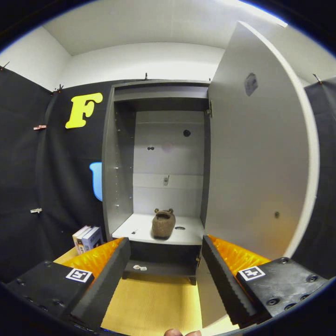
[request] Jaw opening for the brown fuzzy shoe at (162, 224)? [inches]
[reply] Close to 3.3 in.
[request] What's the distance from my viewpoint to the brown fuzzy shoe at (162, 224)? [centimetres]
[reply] Depth: 50.1 cm.
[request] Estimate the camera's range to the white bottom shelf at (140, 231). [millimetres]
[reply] Estimated at 549 mm.
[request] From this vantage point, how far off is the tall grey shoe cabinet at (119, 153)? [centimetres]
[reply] Estimated at 57.8 cm.
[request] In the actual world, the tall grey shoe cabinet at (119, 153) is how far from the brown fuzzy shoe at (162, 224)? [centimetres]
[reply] They're about 34.4 cm apart.
